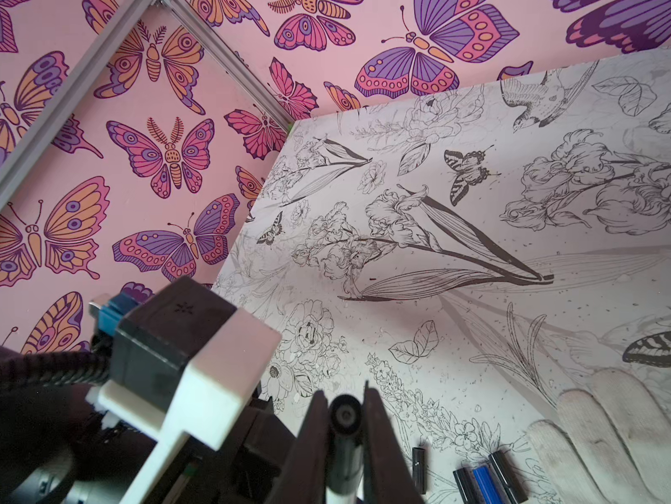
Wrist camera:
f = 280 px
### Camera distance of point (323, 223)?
53.7 centimetres.

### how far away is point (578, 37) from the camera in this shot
33.7 centimetres.

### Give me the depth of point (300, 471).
6.4 centimetres.

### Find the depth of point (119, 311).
10.3 centimetres.

